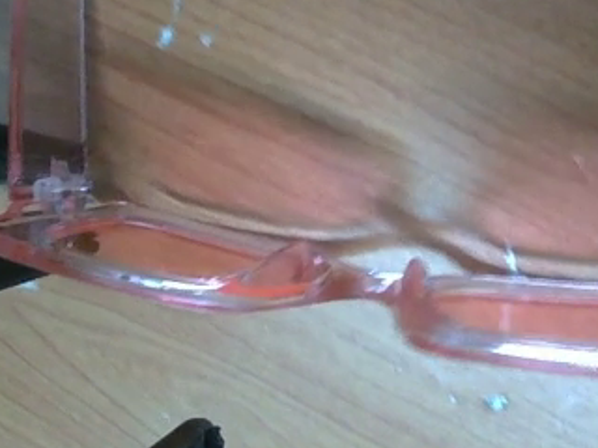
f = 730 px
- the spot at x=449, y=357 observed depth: 156mm
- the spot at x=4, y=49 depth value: 182mm
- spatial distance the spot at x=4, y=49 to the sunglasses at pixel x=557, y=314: 140mm
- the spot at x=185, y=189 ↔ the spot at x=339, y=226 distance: 38mm
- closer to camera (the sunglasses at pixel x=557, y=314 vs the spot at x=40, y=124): the sunglasses at pixel x=557, y=314
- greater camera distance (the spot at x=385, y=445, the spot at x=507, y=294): the spot at x=385, y=445
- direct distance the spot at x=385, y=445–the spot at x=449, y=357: 30mm
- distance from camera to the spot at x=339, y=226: 158mm
